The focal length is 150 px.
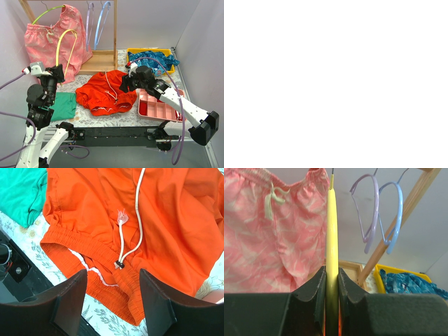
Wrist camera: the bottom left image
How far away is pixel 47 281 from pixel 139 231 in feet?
0.956

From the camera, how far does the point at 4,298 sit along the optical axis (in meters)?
0.467

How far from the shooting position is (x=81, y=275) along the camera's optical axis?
0.404ft

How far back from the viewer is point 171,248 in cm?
26.4

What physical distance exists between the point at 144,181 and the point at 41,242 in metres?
0.258

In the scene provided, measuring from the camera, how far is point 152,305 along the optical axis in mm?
98

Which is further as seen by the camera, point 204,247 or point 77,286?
point 204,247

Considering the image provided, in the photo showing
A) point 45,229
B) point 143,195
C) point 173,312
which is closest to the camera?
point 173,312

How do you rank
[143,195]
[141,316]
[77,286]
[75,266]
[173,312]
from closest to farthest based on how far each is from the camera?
[173,312] < [77,286] < [141,316] < [143,195] < [75,266]

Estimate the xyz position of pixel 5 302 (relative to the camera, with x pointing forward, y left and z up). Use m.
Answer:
(0.464, 0.332, -0.157)

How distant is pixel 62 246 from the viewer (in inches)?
14.63

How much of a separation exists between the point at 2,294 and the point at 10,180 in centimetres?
36.0

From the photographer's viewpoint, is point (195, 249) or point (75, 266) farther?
point (75, 266)

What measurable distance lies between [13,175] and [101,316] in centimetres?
49.3

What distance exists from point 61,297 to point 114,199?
30.8 centimetres

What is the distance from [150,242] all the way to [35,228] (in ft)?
1.140

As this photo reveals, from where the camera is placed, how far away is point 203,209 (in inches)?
9.87

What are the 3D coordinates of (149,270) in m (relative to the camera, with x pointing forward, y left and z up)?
(0.260, -0.066, -0.032)

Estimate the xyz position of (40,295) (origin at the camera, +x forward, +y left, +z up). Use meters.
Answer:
(0.082, 0.040, -0.024)

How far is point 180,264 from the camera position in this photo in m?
0.256

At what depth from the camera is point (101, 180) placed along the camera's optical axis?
0.342 metres

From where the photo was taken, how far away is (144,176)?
28.4 cm

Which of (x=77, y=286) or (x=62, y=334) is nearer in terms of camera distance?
(x=62, y=334)
